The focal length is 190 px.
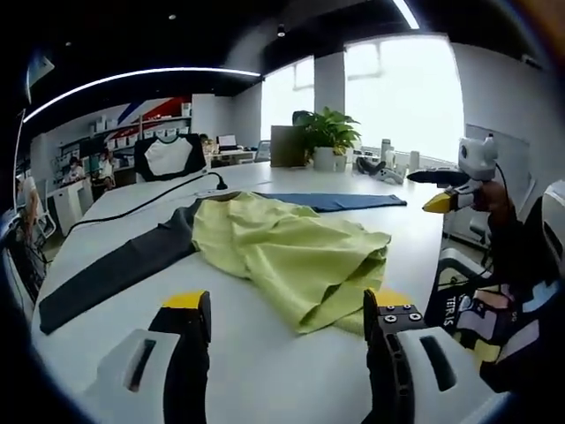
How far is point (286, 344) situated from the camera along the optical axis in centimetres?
11.9

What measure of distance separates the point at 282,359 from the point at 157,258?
8.48 inches

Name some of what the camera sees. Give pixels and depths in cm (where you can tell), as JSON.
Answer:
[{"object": "crumpled yellow-green garment", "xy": [288, 250], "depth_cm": 22.0}, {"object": "white table", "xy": [265, 371]}, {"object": "black cable", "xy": [149, 201]}, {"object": "potted plant", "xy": [322, 141], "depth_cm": 95.6}]

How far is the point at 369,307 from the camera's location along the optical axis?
95mm

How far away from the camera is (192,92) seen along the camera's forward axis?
3.865m

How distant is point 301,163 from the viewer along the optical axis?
1.105 metres

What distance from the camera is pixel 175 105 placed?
370.6cm

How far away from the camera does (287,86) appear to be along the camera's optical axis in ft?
10.642

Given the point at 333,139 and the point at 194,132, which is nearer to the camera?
the point at 333,139

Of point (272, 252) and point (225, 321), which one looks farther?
point (272, 252)

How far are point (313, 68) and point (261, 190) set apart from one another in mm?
3230

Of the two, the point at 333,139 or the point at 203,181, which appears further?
the point at 333,139

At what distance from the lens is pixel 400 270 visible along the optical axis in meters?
0.201

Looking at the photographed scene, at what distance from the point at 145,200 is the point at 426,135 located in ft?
8.618

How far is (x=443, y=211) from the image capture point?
207mm

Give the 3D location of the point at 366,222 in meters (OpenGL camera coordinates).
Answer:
(0.155, -0.025, -0.349)

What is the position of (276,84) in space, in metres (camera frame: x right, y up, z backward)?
(-0.285, 2.811, -3.456)

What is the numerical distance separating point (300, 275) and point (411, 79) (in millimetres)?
2709
